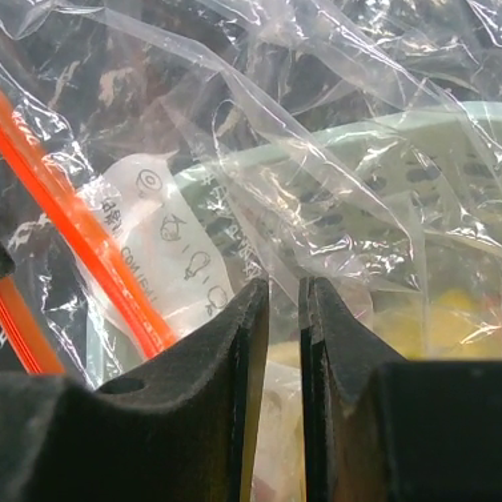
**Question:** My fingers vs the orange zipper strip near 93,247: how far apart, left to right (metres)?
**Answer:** left 0.066 m

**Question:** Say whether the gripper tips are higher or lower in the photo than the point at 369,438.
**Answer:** higher

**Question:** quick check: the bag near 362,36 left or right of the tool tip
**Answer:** right

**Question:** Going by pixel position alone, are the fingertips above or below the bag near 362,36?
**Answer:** below

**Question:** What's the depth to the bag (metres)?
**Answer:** 0.399 m

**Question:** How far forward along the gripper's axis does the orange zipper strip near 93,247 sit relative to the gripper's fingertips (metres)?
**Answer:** 0.028 m

